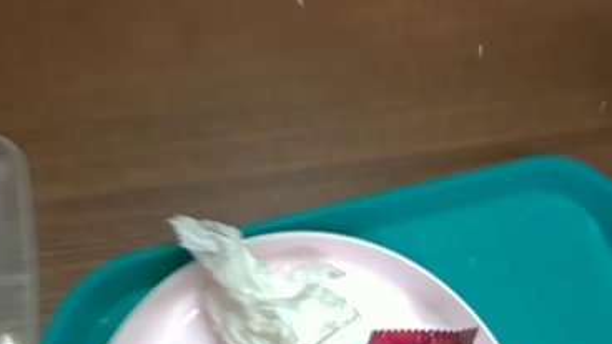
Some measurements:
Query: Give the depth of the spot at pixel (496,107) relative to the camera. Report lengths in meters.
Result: Approximately 0.333 m
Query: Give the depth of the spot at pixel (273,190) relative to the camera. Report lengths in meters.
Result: Approximately 0.280 m
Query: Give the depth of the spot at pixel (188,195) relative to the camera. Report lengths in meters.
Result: Approximately 0.269 m
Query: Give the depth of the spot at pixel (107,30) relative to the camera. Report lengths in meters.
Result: Approximately 0.302 m
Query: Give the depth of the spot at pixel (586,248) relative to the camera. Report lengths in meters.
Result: Approximately 0.298 m
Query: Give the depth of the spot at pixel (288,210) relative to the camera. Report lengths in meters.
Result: Approximately 0.277 m
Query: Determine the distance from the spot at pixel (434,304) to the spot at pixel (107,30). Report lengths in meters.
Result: Approximately 0.229 m
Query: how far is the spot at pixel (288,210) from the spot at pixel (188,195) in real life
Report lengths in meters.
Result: Approximately 0.051 m
